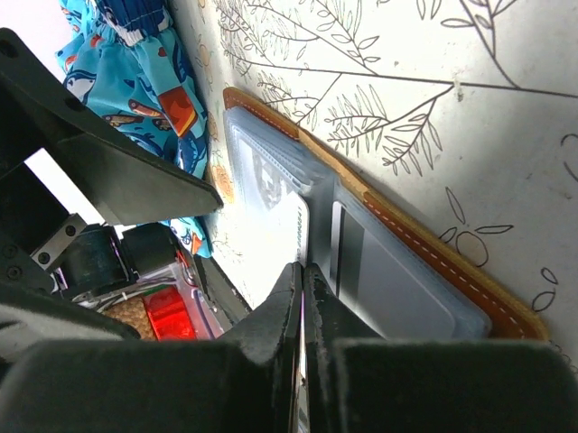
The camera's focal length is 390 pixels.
I'd like the distance from the camera to the surface at x=563, y=342. (Unit: mm) Roughly is fine.
79 mm
Find the distance between the surface at x=120, y=412 and the camera. (Unit: mm) Roughly is fine.
30 mm
How far is it from the surface at x=107, y=58 over to the surface at x=11, y=48, in mm? Roughly is fine.
84 mm
How far are the surface at x=120, y=412 and the surface at x=140, y=317 from each other, in mm? Roughly is fine.
910 mm
For this image, determine the depth of the surface at x=11, y=48. (Unit: mm) Roughly is fine.
175 mm
I need the depth offset of the surface at x=305, y=195 relative to the surface at x=554, y=56, please. (Unit: mm) Roughly is fine.
65 mm
I'd like the distance from the camera to the surface at x=140, y=317. (Unit: mm) Roughly is fine.
860 mm
